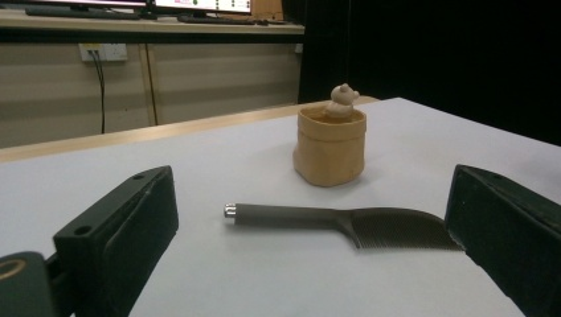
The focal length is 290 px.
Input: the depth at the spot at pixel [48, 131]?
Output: 46.7 inches
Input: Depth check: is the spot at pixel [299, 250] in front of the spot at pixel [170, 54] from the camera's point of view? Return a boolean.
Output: true
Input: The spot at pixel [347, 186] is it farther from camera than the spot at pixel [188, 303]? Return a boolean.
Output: true
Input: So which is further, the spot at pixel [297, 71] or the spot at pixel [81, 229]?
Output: the spot at pixel [297, 71]
